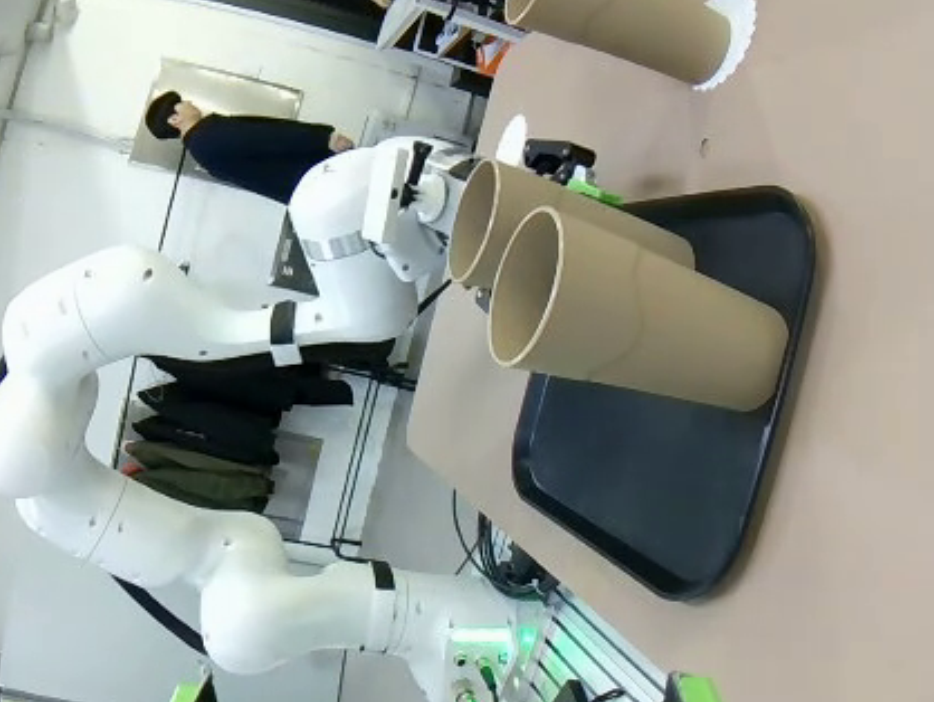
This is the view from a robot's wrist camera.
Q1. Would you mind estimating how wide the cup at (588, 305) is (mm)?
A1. ~73 millimetres

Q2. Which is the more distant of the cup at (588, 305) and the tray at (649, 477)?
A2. the tray

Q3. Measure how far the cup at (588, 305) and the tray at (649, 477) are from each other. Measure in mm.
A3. ~208 millimetres

